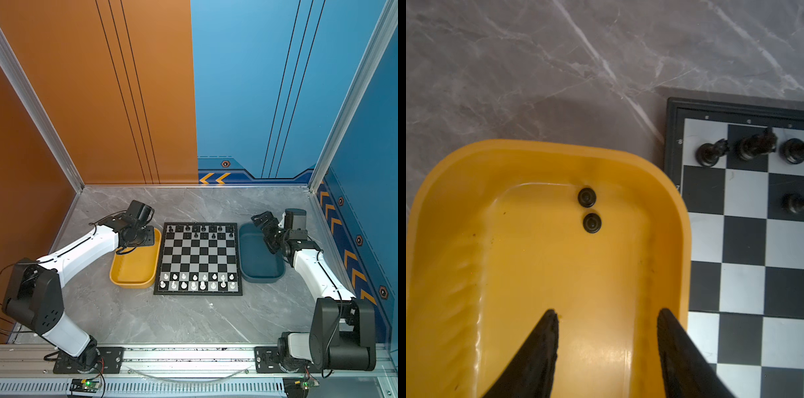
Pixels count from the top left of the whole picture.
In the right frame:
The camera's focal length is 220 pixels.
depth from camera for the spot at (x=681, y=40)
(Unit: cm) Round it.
20 cm
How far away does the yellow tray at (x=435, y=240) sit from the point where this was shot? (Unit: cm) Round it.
14 cm
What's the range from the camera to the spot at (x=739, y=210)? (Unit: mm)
179 mm
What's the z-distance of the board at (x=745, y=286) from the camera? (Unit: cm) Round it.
18 cm
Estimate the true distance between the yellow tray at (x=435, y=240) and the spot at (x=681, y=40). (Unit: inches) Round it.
10 in
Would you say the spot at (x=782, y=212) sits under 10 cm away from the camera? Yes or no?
No
